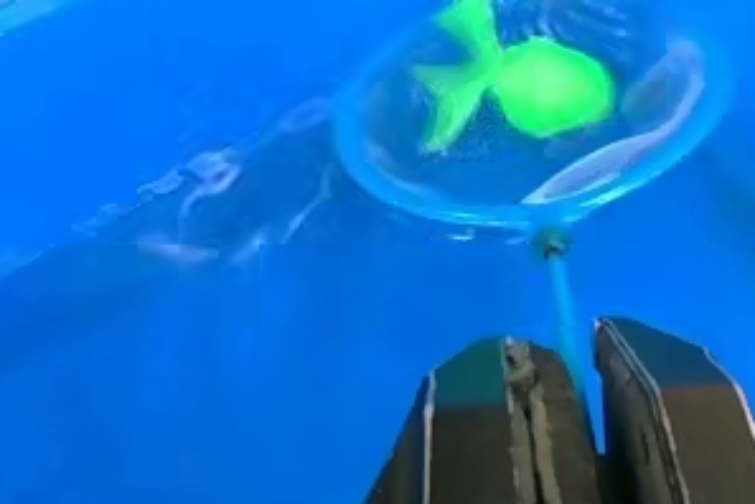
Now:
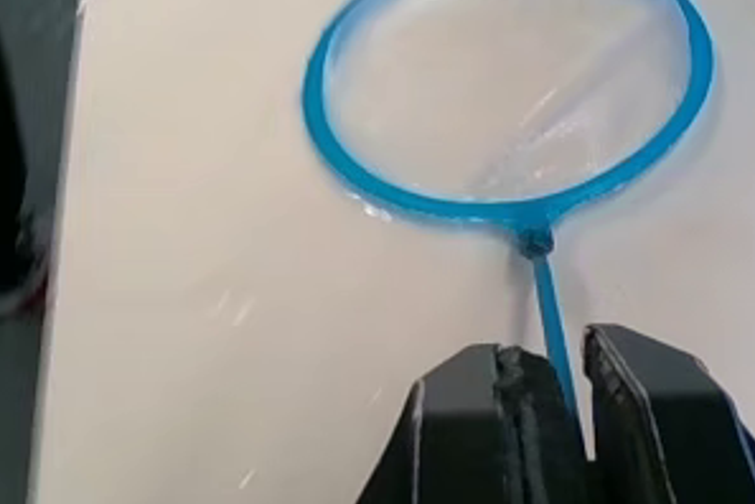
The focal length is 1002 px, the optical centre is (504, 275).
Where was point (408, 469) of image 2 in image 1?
on the gripper
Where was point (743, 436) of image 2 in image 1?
on the gripper
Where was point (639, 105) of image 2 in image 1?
moved
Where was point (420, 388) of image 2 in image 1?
on the gripper
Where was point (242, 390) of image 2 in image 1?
out of view
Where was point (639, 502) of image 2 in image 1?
on the gripper
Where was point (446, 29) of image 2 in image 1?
out of view
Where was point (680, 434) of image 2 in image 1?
on the gripper
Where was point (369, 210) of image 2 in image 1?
moved
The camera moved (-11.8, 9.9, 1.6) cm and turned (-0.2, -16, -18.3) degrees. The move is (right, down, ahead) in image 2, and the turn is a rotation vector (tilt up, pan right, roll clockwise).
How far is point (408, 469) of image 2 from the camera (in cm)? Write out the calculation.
Same point in image 1: it moves with the camera, so can't triangulate
Depth by eye ≈ 7.0 cm
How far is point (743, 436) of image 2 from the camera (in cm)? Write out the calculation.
Same point in image 1: it moves with the camera, so can't triangulate
Depth by eye ≈ 7.1 cm
